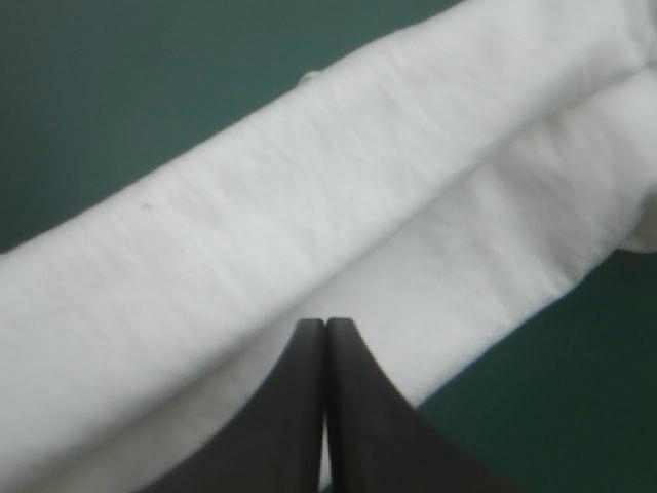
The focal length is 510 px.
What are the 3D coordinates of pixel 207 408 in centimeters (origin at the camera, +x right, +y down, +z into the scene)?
(-3.8, 6.1, 16.7)

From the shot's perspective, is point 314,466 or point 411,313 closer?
point 314,466

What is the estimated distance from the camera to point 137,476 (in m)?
0.158

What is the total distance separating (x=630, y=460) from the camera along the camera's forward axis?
21.2 cm

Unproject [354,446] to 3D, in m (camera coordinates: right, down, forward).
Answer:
(0.004, 0.030, 0.069)

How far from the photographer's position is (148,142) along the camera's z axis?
0.176 meters

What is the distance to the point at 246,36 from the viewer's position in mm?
192

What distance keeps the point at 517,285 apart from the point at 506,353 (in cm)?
2.8

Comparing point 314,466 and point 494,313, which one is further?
point 494,313

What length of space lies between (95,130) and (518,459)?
19.6 centimetres

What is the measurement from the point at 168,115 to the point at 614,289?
0.196 meters

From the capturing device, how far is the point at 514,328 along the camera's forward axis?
203 mm

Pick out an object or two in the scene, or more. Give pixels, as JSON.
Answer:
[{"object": "T-shirt", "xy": [307, 205]}]

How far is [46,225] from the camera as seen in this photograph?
0.533ft

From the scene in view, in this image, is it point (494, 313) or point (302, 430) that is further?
point (494, 313)

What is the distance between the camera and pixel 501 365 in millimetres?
200

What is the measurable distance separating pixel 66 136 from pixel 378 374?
13.5 centimetres

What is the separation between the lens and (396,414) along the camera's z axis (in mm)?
77
